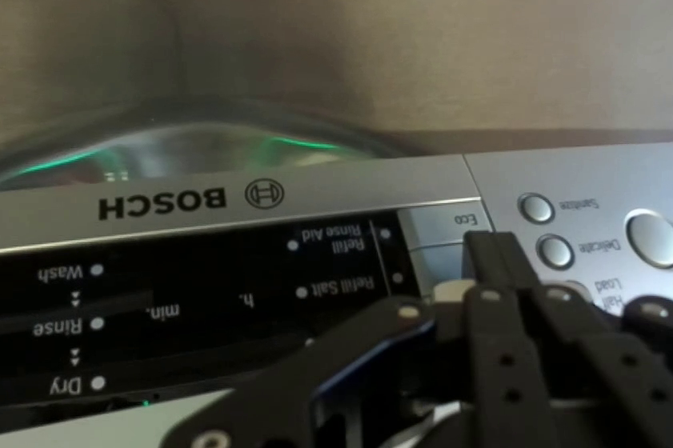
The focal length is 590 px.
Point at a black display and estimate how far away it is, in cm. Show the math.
Position in the image: (130, 323)
Edges: (148, 238), (179, 396)
Size in the image = sqrt((179 - 148)^2 + (396 - 238)^2) = 161 px
Real size: about 4.4 cm
Distance = focal length * real size / size in the image = 590 * 4.4 / 161 = 16.1 cm
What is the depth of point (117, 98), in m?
0.208
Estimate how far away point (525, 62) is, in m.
0.268
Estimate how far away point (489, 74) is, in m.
0.257
